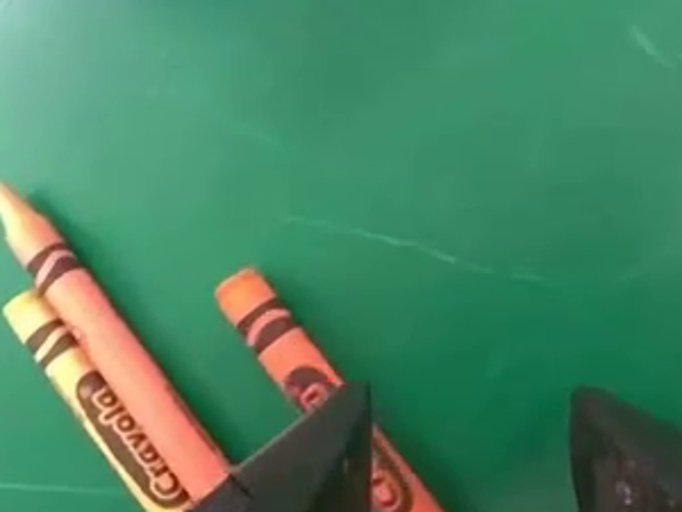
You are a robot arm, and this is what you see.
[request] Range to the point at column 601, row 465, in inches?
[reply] around 3.5 in
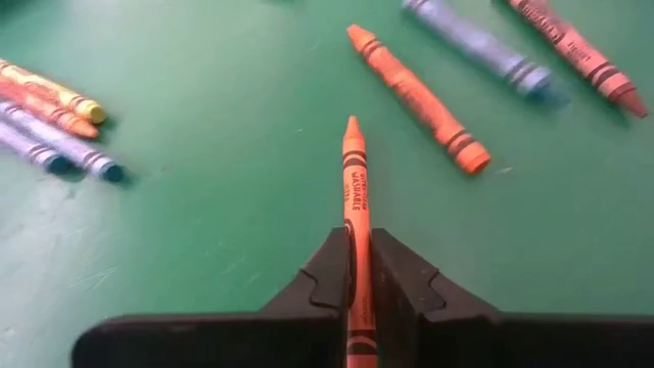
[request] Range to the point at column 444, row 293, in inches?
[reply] around 2.5 in
